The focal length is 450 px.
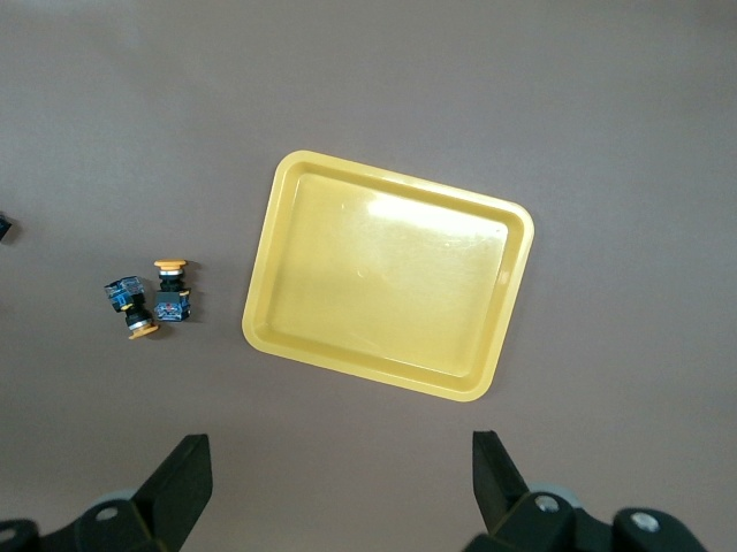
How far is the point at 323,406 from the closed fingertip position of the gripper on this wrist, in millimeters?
464

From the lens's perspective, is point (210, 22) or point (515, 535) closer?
point (515, 535)

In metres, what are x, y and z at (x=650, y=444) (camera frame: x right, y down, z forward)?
(0.376, 0.225, 0.595)

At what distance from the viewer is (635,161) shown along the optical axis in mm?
561

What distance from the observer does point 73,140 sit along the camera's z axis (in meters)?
0.589

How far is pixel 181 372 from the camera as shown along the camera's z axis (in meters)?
0.614

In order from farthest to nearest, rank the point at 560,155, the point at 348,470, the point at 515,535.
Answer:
the point at 348,470 → the point at 560,155 → the point at 515,535

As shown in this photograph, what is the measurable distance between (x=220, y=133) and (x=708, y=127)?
621mm

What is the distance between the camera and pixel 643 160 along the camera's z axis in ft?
1.839

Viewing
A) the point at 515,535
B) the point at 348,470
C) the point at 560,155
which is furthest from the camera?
the point at 348,470

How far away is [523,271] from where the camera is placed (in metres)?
0.559

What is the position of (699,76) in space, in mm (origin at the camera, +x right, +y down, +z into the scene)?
(407, -250, 548)

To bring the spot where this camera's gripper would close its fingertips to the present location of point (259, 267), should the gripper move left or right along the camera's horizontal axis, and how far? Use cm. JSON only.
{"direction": "left", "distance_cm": 13.1}

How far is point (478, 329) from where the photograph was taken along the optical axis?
0.592 m

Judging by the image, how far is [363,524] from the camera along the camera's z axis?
0.622 meters

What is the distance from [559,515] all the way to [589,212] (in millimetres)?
545

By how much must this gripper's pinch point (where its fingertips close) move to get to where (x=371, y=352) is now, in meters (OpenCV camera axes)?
(0.011, 0.041, 0.436)

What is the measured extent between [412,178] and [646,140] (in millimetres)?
301

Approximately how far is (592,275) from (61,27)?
76.2 cm

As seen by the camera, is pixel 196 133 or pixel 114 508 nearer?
pixel 114 508

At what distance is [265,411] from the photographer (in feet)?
2.013

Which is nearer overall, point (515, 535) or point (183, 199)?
point (515, 535)

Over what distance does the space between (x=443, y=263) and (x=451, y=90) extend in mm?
221

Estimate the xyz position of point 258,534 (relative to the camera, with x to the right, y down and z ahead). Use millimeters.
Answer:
(-160, 366, 630)

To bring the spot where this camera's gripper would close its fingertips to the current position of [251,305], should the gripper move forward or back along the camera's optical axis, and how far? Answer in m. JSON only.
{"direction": "forward", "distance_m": 0.409}

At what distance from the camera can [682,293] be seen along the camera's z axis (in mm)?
574

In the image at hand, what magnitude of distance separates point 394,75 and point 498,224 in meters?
0.232
